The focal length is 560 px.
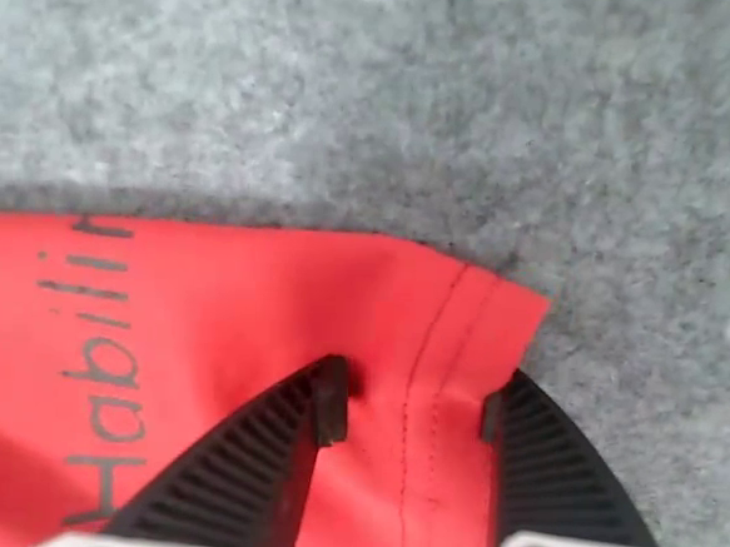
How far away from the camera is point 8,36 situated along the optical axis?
0.101m

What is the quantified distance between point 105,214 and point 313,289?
42mm

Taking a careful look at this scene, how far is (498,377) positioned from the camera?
0.111 m

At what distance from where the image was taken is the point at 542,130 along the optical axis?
101 millimetres

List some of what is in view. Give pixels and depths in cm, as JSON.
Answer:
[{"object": "stitched hem", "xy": [442, 344], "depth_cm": 11.0}]

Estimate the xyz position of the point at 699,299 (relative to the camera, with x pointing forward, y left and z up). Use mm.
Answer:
(111, -67, -5)

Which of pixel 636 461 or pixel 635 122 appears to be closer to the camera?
pixel 635 122

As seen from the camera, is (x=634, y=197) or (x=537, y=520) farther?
(x=634, y=197)

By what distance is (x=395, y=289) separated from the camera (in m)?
0.110

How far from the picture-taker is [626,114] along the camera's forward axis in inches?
3.90

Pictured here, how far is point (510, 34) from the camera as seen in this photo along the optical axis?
9.6 centimetres

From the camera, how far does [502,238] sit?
0.109 metres

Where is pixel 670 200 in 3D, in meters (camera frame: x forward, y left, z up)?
(0.104, -0.057, 0.014)

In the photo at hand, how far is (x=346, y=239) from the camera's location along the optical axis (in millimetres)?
108

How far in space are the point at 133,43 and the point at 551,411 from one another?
0.100 metres

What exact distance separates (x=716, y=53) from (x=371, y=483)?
0.108 m

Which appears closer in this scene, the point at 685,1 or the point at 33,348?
the point at 685,1

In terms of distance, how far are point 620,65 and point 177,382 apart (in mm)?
105
